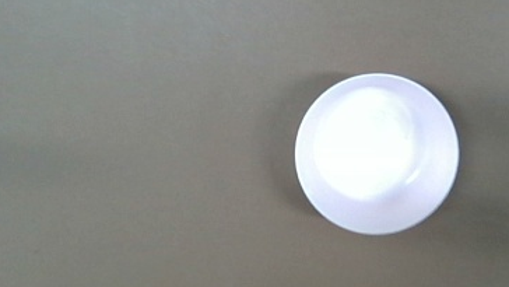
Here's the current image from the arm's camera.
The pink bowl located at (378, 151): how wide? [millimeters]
about 128 millimeters
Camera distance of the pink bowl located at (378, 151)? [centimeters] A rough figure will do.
about 43 centimeters
